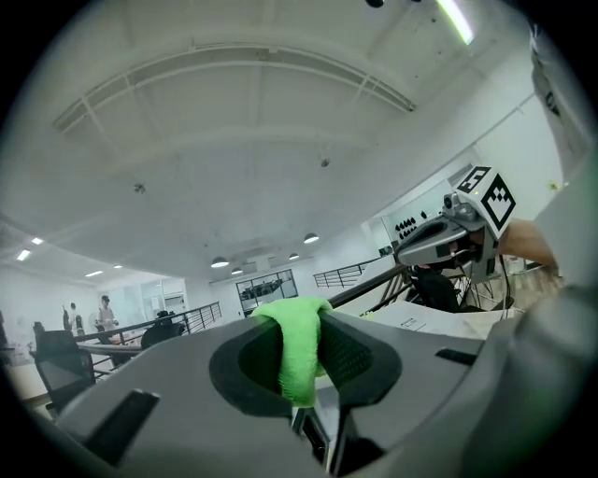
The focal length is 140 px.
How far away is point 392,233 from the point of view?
482.9 centimetres

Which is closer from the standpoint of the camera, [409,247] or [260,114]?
[409,247]

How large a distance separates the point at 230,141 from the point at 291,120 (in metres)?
1.109

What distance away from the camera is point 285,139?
2283 millimetres

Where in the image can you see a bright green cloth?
(296, 350)

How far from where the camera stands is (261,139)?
2.142 m

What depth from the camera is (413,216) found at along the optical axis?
408.2 cm

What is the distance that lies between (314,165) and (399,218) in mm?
3808

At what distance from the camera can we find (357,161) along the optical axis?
3.184m

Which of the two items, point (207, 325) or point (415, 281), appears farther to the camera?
point (207, 325)

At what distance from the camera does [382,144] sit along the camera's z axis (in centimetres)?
279.4

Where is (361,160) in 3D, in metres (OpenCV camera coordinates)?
(1.549, -2.051, 3.179)

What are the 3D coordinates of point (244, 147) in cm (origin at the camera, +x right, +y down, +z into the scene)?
(-101.1, -166.9, 216.5)

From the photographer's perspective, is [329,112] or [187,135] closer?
[187,135]

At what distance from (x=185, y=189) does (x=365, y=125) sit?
13.214ft

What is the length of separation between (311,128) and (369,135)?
4.683ft

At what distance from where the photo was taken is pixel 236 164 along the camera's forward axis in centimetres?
244.8

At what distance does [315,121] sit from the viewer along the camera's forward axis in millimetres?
2094
